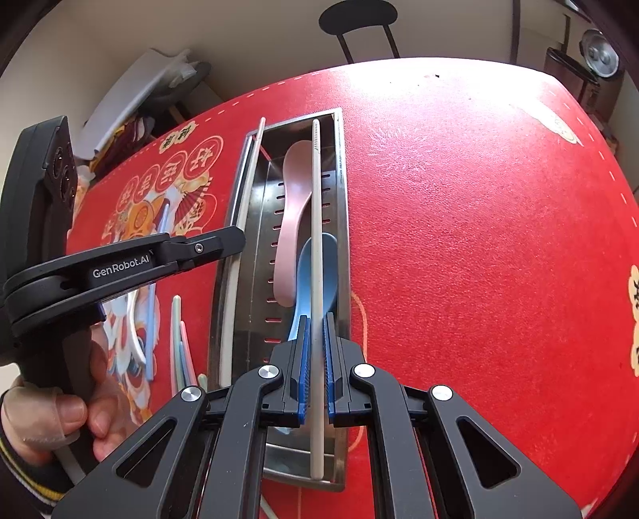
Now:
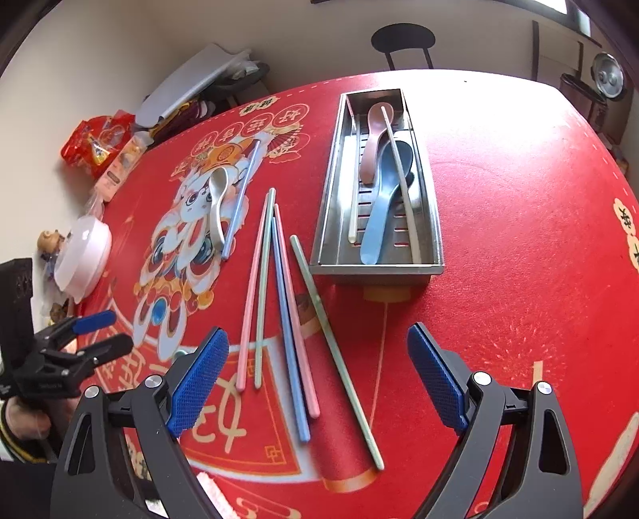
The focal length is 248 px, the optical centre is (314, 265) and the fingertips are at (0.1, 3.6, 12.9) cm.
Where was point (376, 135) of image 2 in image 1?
[296, 209]
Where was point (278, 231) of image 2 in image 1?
[187, 364]
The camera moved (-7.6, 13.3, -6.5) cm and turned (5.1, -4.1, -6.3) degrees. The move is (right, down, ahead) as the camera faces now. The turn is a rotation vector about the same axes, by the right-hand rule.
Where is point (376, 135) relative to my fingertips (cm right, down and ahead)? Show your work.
Same point in image 1: (296, 209)
Lens distortion: too large to triangulate
Depth by eye ≈ 26.1 cm
Right of the camera ≈ 7.4 cm
Down from the camera ≈ -15.6 cm
Offset = (right, down, depth) − fingertips = (7.4, -15.6, 26.1) − (0.1, 3.6, 12.9) = (7.3, -19.2, 13.2) cm
Would the fingertips close on that exact spot? no
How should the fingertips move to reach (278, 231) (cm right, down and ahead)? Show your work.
Same point in image 1: (187, 364)
Lens distortion: too large to triangulate
Depth by eye ≈ 26.0 cm
Right of the camera = (x − centre x) × depth ÷ focal length = (278 − 314) × 26.0 ÷ 248 = -3.8 cm
Down from the camera = (y − centre y) × depth ÷ focal length = (231 − 265) × 26.0 ÷ 248 = -3.6 cm
Offset = (right, down, depth) − fingertips = (-3.8, -3.6, 26.0) − (0.1, 3.6, 12.9) = (-3.9, -7.2, 13.1) cm
Would the fingertips close on that exact spot? no
